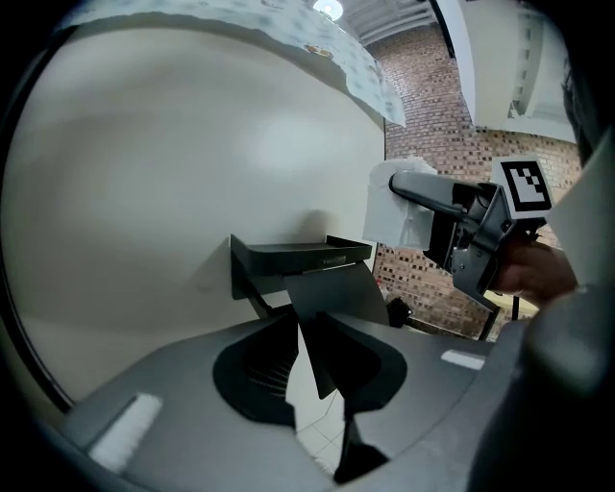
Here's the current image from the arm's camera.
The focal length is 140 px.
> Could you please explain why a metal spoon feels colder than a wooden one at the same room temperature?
Metal conducts heat away from your hand faster than wood does, so it feels colder.
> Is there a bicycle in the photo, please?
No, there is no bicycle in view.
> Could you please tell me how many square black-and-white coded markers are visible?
One marker
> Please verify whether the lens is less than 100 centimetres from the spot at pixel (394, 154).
No
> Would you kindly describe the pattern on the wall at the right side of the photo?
It has a brick-like pattern of small brownish blocks.
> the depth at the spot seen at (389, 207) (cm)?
About 15.2 centimetres
